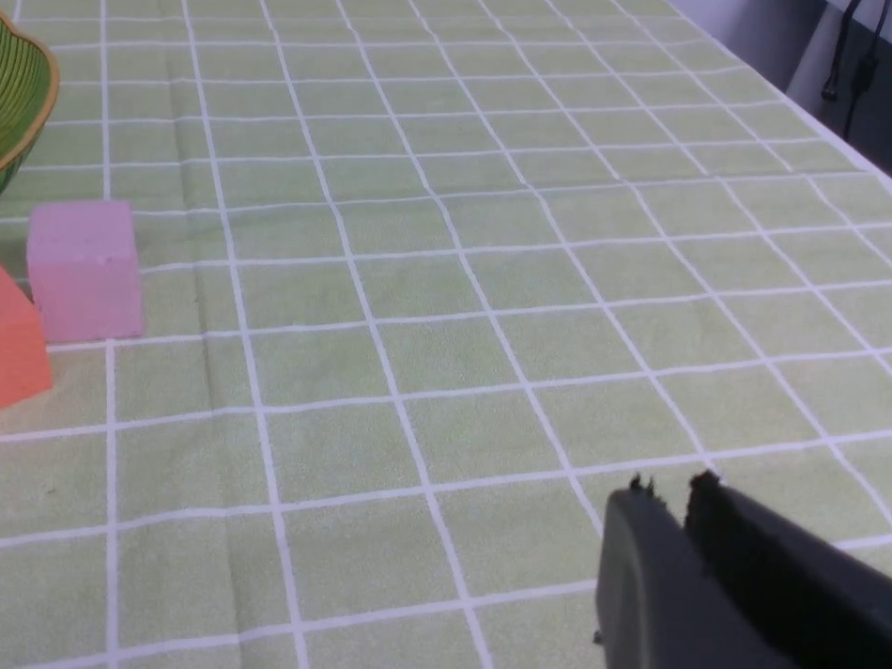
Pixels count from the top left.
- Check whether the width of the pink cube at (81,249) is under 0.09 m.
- yes
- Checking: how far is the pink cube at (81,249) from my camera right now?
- The depth of the pink cube at (81,249) is 0.289 m.
